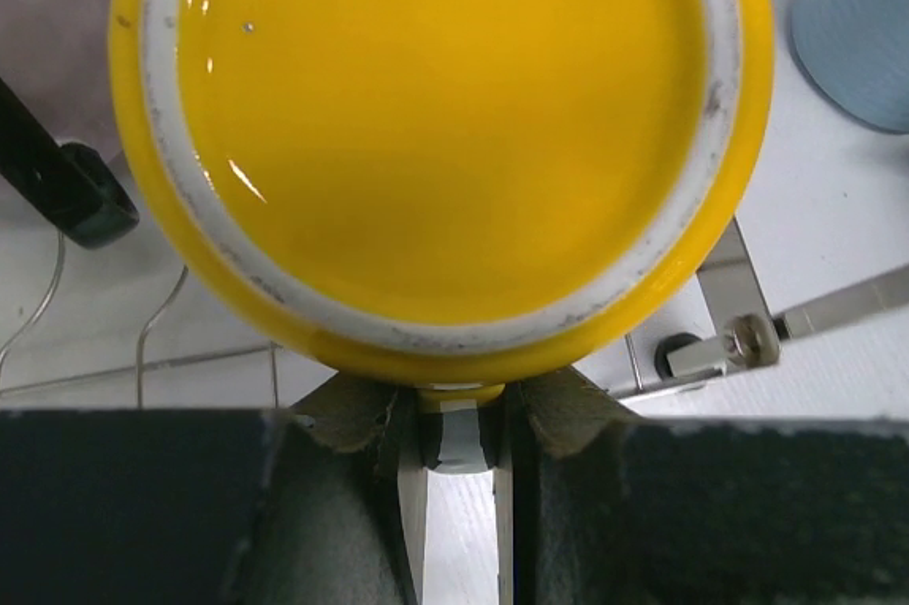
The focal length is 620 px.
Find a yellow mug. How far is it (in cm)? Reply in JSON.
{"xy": [441, 89], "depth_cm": 8.2}
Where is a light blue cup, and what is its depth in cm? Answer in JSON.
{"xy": [884, 19], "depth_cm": 27.8}
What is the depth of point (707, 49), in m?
0.08
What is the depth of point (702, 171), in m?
0.08
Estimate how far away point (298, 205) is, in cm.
8.1
